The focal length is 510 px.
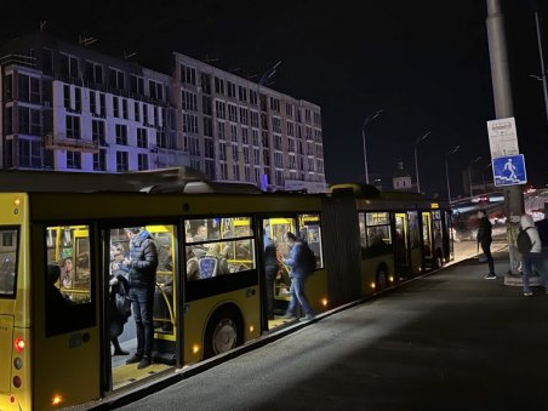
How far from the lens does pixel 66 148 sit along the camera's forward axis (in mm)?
45803

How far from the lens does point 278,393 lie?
602cm

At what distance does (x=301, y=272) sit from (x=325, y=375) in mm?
3206

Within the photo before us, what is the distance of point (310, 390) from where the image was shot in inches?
239

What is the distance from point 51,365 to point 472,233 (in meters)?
37.9

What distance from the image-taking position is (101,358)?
19.0ft

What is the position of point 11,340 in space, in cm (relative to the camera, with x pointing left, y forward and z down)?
(266, 510, 136)

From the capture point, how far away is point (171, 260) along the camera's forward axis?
7335mm

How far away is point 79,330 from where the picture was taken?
556 centimetres

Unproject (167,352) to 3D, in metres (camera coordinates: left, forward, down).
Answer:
(1.52, 7.28, 2.10)

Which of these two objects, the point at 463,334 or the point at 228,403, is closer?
the point at 228,403

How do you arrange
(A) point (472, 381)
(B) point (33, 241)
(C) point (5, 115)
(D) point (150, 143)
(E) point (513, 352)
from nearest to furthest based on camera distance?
(B) point (33, 241) < (A) point (472, 381) < (E) point (513, 352) < (C) point (5, 115) < (D) point (150, 143)

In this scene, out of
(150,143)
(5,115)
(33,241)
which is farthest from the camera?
(150,143)

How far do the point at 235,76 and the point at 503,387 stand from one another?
224 ft

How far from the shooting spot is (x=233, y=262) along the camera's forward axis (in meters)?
8.19

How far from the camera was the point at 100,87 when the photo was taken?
1978 inches

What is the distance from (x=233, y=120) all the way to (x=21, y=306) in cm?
6684

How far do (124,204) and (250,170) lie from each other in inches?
2664

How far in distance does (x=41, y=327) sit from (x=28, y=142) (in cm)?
4448

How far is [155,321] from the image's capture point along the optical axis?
740 cm

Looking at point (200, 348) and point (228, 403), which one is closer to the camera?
point (228, 403)

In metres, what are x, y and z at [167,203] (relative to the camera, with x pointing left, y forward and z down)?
(1.48, 7.07, -0.03)

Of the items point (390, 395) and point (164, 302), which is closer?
point (390, 395)
